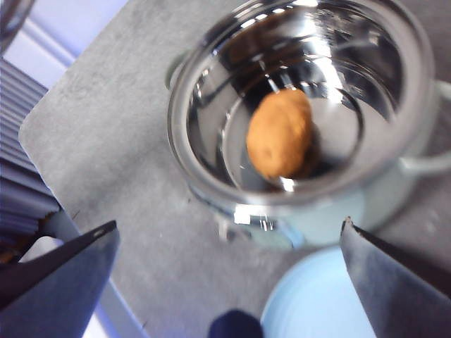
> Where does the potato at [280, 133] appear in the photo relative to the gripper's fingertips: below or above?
above
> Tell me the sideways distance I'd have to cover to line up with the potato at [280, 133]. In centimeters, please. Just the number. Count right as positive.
4.7
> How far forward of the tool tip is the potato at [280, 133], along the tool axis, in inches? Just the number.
6.9
